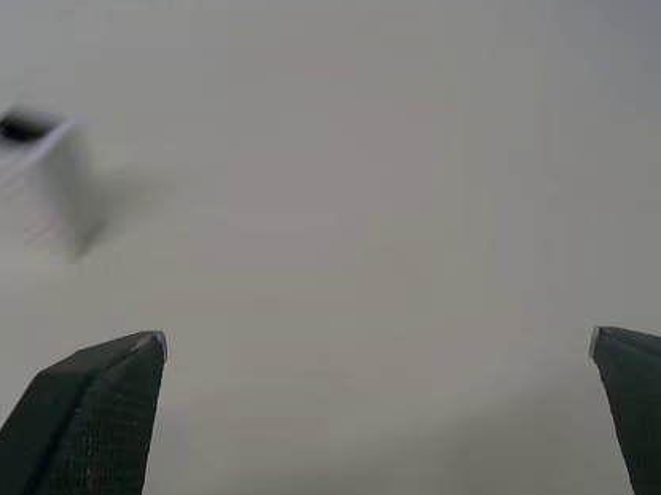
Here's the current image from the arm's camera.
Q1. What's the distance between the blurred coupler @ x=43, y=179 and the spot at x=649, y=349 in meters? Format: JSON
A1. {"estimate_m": 0.127}

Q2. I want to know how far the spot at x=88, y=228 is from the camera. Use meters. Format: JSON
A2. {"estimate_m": 0.164}

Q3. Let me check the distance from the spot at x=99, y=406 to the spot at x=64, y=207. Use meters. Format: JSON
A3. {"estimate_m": 0.091}

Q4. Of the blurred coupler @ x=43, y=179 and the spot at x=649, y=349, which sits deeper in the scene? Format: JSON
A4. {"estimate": "blurred coupler @ x=43, y=179"}

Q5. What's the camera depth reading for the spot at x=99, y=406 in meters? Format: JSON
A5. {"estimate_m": 0.074}

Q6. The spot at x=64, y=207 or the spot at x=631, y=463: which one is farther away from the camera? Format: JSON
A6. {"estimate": "spot at x=64, y=207"}

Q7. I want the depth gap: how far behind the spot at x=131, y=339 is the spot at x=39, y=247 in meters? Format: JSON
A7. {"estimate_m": 0.067}

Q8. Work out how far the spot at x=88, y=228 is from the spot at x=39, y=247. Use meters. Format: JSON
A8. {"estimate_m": 0.013}

